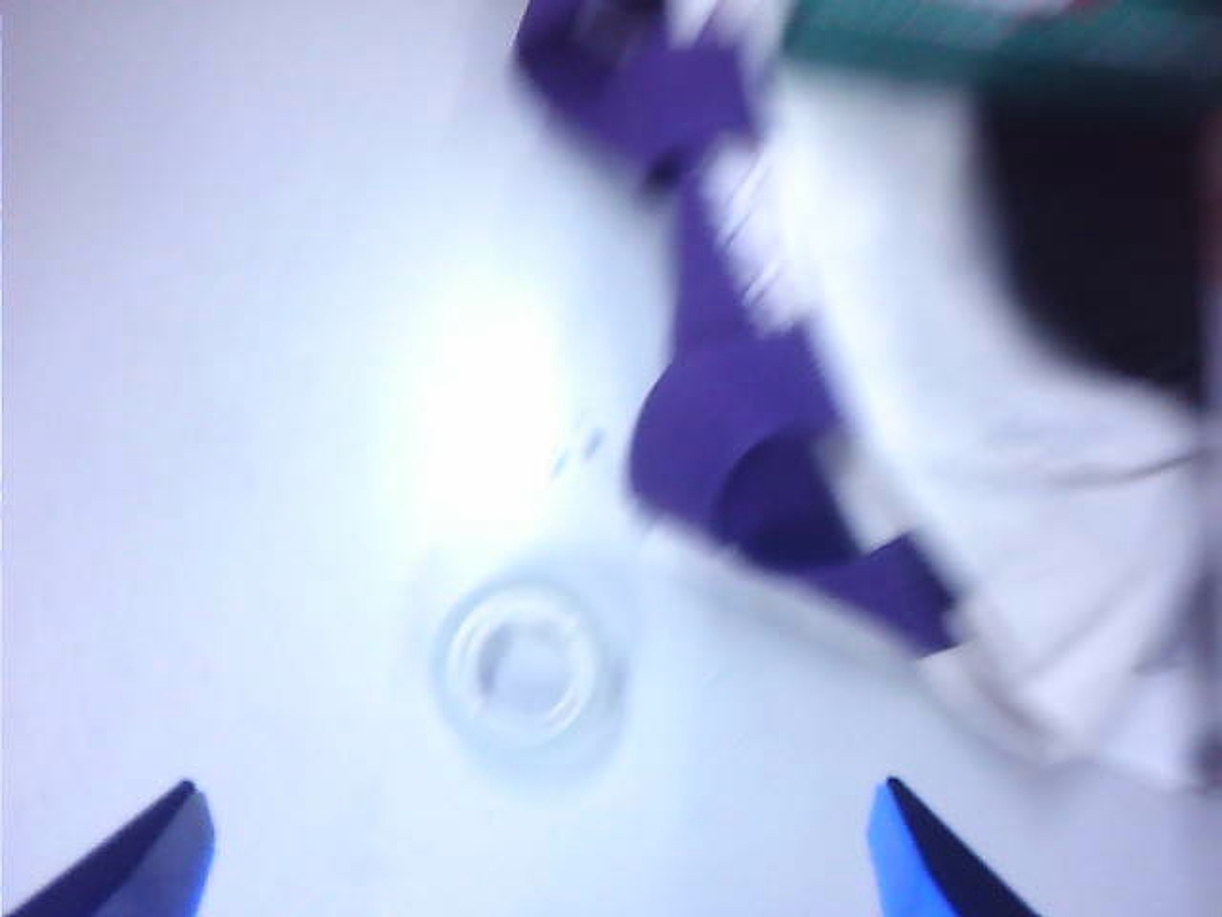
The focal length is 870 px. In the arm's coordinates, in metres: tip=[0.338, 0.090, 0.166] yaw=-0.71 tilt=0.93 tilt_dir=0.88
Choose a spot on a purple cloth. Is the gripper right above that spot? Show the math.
Purple cloth: pixel (736, 409)
Where the gripper would land: (605, 796)
Error right in the image ~ 0.031 m
Error up in the image ~ 0.082 m
Image right, in the arm's axes = (cos(yaw), sin(yaw)) = (cos(-0.71), sin(-0.71)) = (0.758, -0.652)
Image up, in the arm's axes = (-sin(yaw), cos(yaw)) = (0.652, 0.758)
Move = error right * image right + error up * image up = 0.031 * (0.758, -0.652) + 0.082 * (0.652, 0.758) = (0.077, 0.042) m
Goal = tip + move = (0.338, 0.090) + (0.077, 0.042) = (0.415, 0.132) m
Distance to move = sqrt(0.077**2 + 0.042**2) = 0.088 m
Lined up (within 0.02 m)? 0.088 >= 0.02, so no
